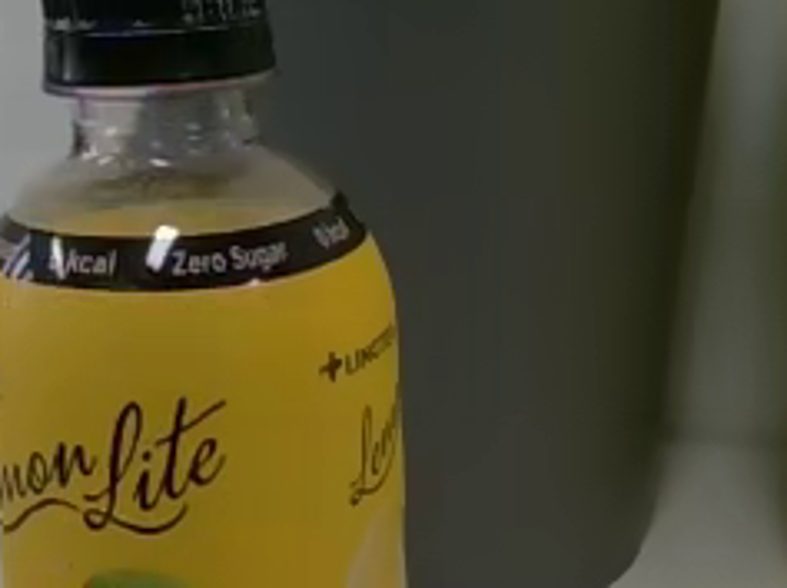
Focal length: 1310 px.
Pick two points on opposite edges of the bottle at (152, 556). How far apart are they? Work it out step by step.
Real span ≈ 5.7 cm
Edges: (2, 563), (400, 546)
Apparent span = √((400 − 2)² + (563 − 546)²) = 398 px
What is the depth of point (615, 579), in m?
0.417
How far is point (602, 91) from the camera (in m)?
0.332
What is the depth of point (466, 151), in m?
0.328
